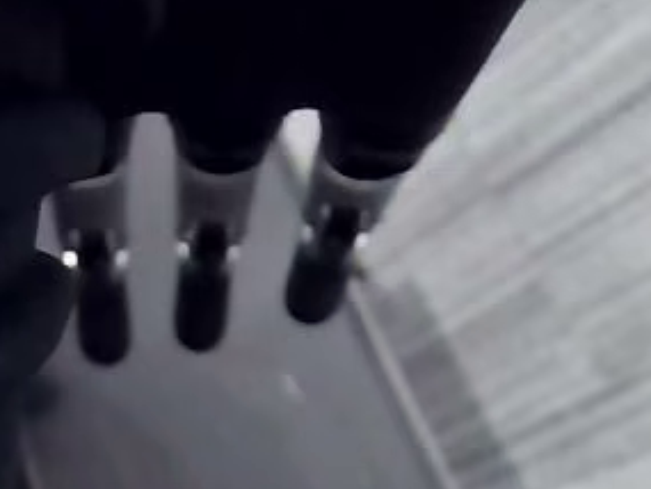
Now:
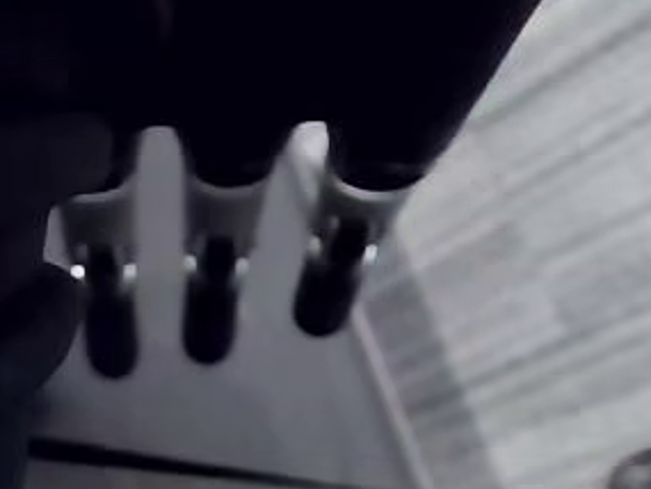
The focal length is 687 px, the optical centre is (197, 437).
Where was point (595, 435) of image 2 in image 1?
[646, 487]
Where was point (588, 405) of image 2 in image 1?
[636, 457]
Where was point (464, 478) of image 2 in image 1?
out of view
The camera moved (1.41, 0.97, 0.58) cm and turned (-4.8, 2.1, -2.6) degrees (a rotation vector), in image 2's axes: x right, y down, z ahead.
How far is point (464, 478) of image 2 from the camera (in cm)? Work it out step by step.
Match in image 1: out of view, so can't triangulate
Depth ≈ 59.7 cm
